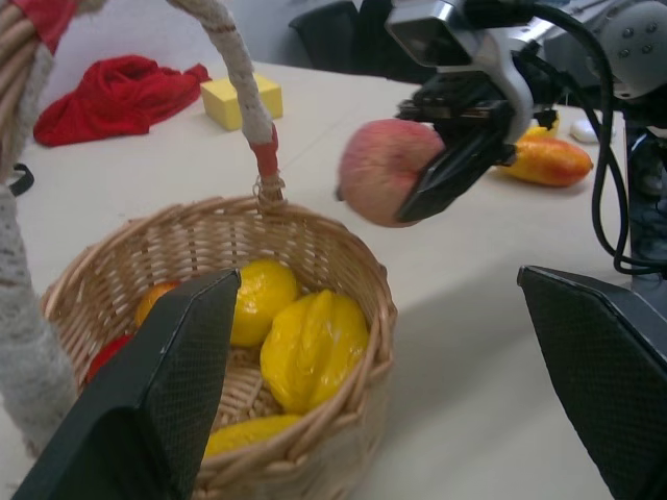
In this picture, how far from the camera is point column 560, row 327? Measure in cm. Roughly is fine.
Estimated at 8 cm.
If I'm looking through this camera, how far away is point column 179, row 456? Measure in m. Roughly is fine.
The camera is 0.06 m from point column 179, row 456.
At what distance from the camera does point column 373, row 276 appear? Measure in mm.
Depth: 232 mm.
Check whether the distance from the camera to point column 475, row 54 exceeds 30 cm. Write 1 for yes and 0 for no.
0
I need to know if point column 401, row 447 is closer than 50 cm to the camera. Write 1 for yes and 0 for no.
1
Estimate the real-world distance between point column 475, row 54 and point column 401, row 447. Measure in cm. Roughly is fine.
approx 22 cm
